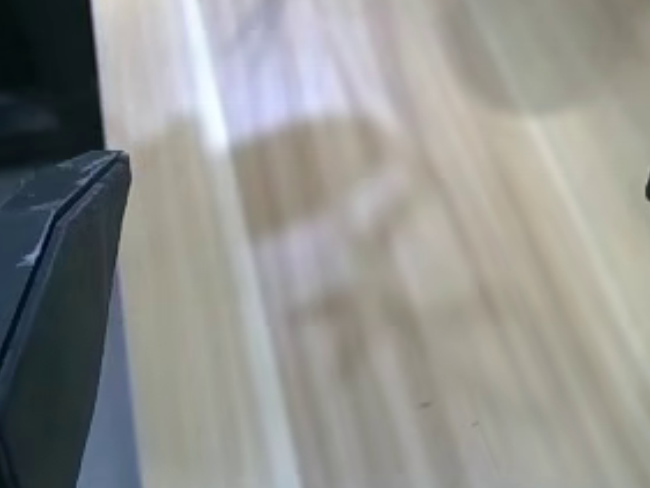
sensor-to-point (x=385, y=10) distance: 46 cm.
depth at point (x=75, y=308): 10 cm.
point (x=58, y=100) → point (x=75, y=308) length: 98 cm.
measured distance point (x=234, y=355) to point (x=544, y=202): 15 cm.
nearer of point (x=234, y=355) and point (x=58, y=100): Point (x=234, y=355).
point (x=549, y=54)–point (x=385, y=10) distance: 8 cm.
